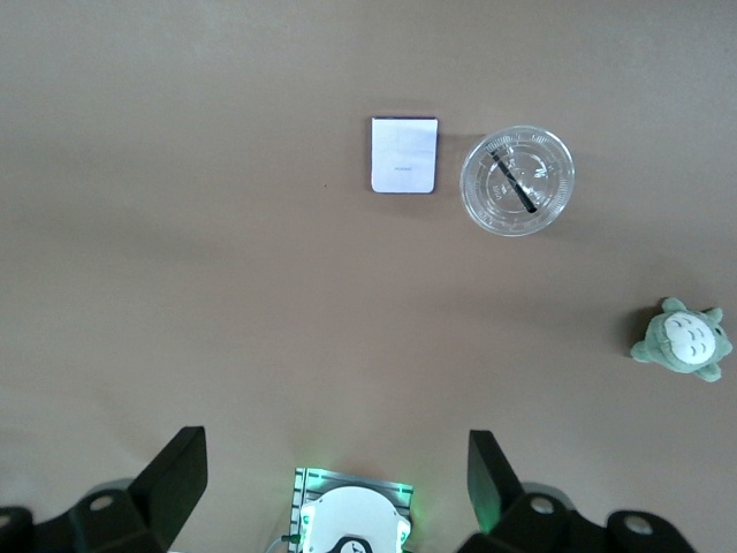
[INFO] range the point at x=509, y=491 to the point at x=108, y=116 (cm): 60.9
[INFO] closest between the point at x=108, y=116 and the point at x=318, y=368: point at x=108, y=116
[INFO] depth of the point at x=373, y=301 (cm): 60.8
[INFO] the point at x=443, y=35 depth value (cm): 47.9
[INFO] the point at x=24, y=324 distance from lens (cm): 66.5
